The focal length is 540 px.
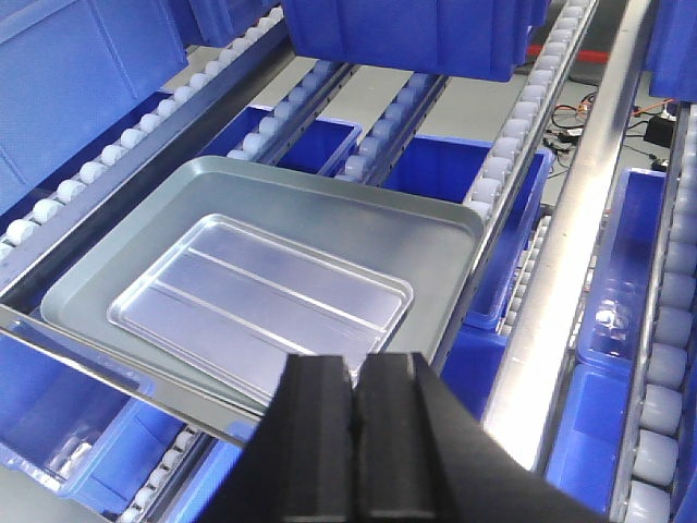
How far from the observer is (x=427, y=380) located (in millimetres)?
103

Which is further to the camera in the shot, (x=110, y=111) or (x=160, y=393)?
(x=110, y=111)

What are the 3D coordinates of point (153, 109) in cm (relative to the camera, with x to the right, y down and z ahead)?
(-26.6, -18.2, 73.4)

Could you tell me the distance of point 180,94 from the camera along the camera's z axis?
69.4cm

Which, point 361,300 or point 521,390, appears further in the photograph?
point 361,300

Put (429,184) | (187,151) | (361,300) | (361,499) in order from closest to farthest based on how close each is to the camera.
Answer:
1. (361,499)
2. (361,300)
3. (187,151)
4. (429,184)

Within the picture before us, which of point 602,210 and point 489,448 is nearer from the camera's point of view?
point 489,448

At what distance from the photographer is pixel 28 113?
23.28 inches

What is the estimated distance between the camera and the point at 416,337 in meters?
0.417

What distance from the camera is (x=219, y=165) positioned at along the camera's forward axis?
23.65 inches

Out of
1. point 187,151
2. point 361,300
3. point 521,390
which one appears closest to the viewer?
point 521,390

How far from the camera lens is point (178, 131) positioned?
62.7 cm

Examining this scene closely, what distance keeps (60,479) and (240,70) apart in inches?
26.64

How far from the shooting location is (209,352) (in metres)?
0.424

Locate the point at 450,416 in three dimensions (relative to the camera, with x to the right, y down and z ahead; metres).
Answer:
(0.017, 0.029, 0.090)

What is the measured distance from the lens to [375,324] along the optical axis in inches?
16.94

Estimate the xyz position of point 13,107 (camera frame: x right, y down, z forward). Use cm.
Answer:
(-35.5, -14.4, 57.5)

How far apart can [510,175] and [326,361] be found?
49.5cm

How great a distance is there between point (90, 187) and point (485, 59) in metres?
0.468

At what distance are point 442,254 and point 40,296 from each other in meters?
0.372

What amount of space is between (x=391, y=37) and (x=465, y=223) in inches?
11.93

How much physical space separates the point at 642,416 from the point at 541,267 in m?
0.123

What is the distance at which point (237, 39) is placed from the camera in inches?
31.61
